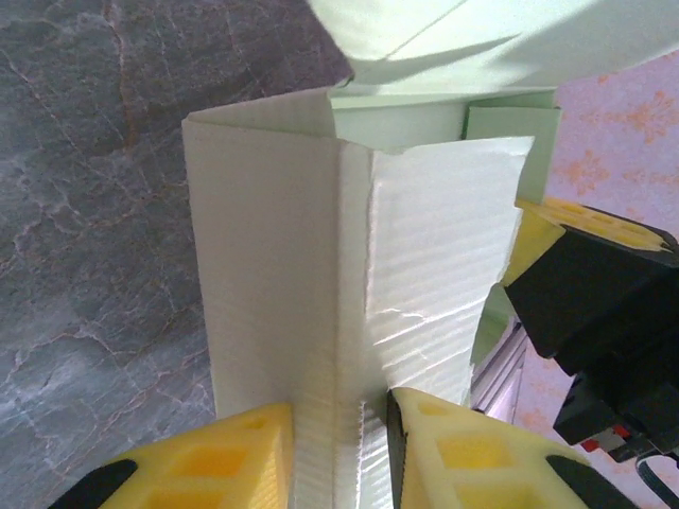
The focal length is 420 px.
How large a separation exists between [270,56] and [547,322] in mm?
149

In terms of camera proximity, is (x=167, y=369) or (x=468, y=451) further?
(x=167, y=369)

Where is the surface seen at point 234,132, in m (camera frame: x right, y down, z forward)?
(-0.020, -0.024, 0.083)

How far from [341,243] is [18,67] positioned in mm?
87

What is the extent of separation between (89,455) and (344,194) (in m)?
0.121

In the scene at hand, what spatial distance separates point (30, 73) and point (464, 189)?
0.104 metres

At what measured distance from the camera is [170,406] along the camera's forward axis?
15.0 centimetres

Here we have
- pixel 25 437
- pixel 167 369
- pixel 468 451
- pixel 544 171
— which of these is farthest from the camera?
pixel 544 171

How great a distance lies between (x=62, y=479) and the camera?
12.4 cm

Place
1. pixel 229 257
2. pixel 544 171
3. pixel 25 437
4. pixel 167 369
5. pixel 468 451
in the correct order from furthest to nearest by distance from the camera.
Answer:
pixel 544 171 → pixel 167 369 → pixel 25 437 → pixel 229 257 → pixel 468 451

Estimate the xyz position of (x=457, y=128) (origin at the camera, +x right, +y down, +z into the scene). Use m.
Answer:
(0.059, -0.061, 0.200)

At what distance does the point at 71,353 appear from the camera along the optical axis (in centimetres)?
11.9

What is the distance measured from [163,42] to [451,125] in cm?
13.0

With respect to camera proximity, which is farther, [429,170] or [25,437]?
[25,437]

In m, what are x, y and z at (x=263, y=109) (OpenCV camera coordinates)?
(-0.014, -0.028, 0.080)

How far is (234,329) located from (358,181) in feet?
0.161

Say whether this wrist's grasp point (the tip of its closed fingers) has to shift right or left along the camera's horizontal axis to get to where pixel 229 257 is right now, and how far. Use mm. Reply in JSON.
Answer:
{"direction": "left", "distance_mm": 25}

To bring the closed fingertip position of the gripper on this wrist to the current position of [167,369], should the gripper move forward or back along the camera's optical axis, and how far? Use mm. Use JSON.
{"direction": "forward", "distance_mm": 52}

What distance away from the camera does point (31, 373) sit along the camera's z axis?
0.111m

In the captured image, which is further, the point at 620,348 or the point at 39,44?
the point at 620,348

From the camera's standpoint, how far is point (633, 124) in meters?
0.503

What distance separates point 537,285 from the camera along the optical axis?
16.8 cm

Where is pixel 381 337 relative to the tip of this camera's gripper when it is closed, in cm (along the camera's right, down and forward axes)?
(0.9, -1.7, -0.6)

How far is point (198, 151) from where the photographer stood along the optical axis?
0.293 ft

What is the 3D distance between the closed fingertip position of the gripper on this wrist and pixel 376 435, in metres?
0.011

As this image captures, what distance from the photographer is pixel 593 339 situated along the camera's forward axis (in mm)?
162

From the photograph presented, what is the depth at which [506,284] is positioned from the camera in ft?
0.579
